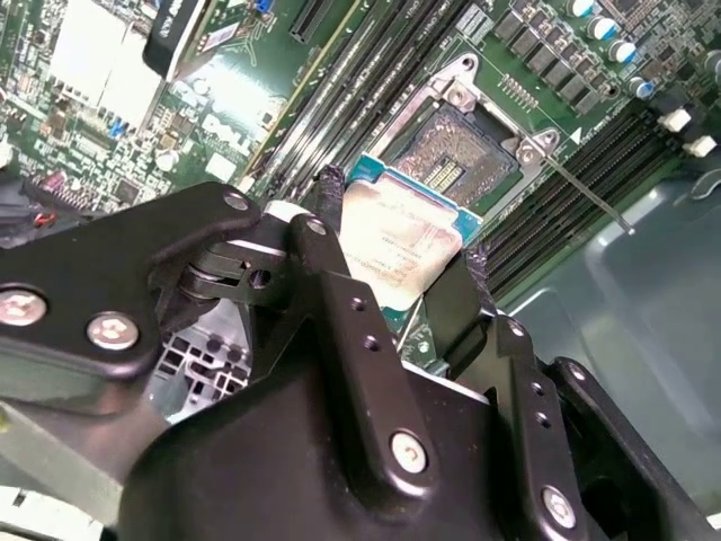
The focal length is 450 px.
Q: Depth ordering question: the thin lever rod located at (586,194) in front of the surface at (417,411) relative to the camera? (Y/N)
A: N.
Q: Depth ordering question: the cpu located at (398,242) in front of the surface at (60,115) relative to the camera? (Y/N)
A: Y.
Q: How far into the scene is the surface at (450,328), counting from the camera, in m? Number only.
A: 0.137
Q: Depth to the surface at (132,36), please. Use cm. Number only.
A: 19.4
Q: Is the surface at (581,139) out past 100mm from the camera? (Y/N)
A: Y.
